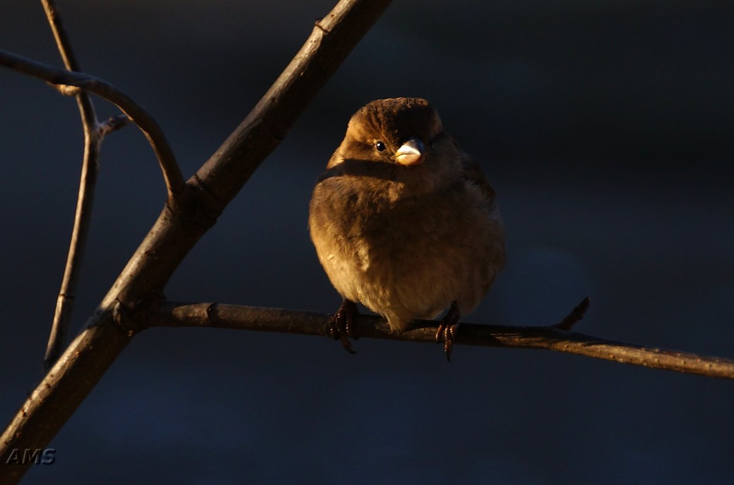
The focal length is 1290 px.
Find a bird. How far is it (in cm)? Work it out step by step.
Location: (405, 221)
Endpoints: (385, 100), (449, 360)
Size in the image = √((449 − 385)² + (360 − 100)²) = 268 px
Physical size ≈ 10.5 cm
Distance from the camera = focal length × physical size ÷ size in the image = 1290 × 10.5 ÷ 268 = 50.5 cm
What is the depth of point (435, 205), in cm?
49.9
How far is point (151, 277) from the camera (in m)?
0.459
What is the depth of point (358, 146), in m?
0.519
